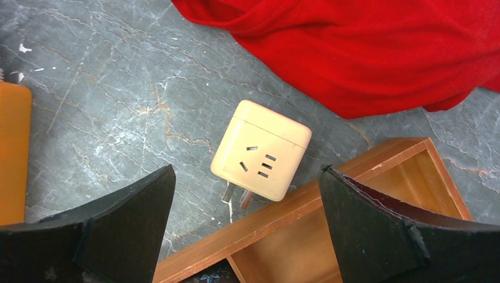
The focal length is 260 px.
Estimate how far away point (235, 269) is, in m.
0.184
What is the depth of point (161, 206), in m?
0.125
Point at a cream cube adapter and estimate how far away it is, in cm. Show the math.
Pixel: (262, 150)
Edge pixels: (244, 187), (278, 113)
Span in the image = √((278 − 244)² + (187 − 113)²) = 81 px
Real span ≈ 5.6 cm
Depth = focal length × real span ÷ span in the image = 260 × 5.6 ÷ 81 = 18.0 cm
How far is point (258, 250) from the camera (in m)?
0.229
